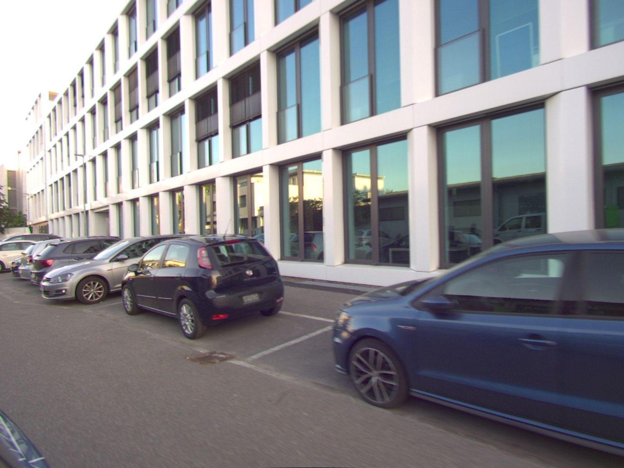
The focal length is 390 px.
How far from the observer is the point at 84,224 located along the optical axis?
98.0 feet

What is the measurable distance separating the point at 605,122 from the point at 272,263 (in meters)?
5.59

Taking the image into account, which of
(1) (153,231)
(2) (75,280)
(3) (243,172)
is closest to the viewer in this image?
(2) (75,280)

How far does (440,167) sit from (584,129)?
2.63 meters

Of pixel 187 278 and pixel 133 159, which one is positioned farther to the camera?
pixel 133 159

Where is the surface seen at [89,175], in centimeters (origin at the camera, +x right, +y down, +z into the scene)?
(-1593, -408, 2788)

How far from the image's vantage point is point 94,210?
2750 cm

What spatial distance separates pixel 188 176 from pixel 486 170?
11850 mm

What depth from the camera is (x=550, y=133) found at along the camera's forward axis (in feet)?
21.0

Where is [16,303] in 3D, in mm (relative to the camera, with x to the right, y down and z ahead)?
(-7270, 1657, 9627)

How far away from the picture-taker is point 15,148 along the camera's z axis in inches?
2856

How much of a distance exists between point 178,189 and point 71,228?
22710mm

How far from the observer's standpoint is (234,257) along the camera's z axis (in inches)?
240

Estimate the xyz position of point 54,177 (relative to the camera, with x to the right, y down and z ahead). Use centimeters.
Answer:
(-2507, -535, 3788)

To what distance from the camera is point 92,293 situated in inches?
353

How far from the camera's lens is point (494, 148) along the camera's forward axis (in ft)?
23.4

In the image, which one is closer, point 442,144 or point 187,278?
point 187,278

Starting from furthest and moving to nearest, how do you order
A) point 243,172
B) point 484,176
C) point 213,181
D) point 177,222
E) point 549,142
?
point 177,222 > point 213,181 > point 243,172 > point 484,176 > point 549,142

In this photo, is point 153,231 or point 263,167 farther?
point 153,231

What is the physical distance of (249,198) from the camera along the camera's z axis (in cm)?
1318

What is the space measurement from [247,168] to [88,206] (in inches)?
804

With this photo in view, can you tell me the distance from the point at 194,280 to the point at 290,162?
6.57 meters

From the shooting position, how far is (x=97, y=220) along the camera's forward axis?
91.5 ft
